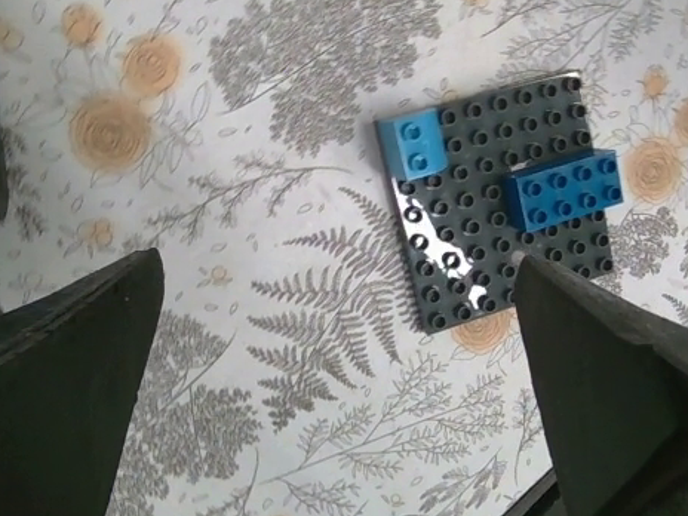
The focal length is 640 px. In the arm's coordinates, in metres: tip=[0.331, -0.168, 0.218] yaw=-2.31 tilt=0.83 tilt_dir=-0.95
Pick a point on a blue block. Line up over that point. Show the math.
Blue block: pixel (558, 192)
Where the gripper would land: (257, 203)
Offset right in the image ≈ 0.165 m
Offset up in the image ≈ 0.007 m
Image right, in the arm's axes = (cos(yaw), sin(yaw)) = (cos(-2.31), sin(-2.31)) = (-0.674, -0.739)
Image up, in the arm's axes = (-sin(yaw), cos(yaw)) = (0.739, -0.674)
Move = offset right × image right + offset up × image up = 0.165 × (-0.674, -0.739) + 0.007 × (0.739, -0.674) = (-0.106, -0.127) m
Goal = tip + move = (0.331, -0.168) + (-0.106, -0.127) = (0.225, -0.295) m
Distance to move = √((-0.106)² + (-0.127)²) = 0.165 m
Lined up before the move (within 0.02 m)? 0.165 ≥ 0.02, so no
